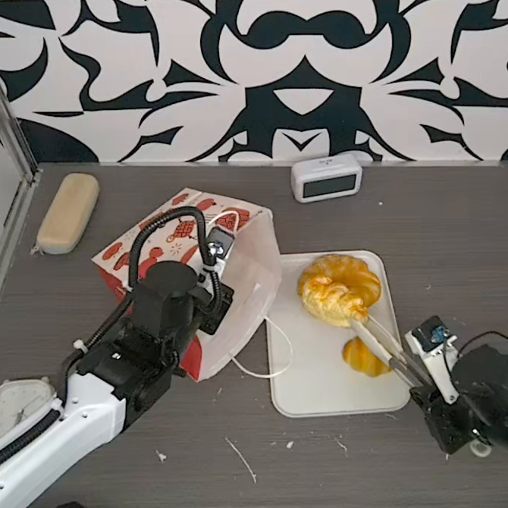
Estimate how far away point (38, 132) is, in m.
1.210
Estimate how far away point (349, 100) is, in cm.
116.5
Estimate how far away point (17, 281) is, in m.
1.085
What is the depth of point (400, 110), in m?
1.182
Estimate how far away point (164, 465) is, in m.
0.845
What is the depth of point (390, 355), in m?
0.771
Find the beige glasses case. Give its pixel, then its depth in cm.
(73, 197), 112.3 cm
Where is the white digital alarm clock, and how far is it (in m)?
(314, 179), 1.124 m
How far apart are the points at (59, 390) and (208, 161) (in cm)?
77.9
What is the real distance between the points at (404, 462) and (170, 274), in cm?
47.7
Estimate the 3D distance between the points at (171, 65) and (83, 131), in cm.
25.8
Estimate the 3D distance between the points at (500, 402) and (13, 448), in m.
0.435
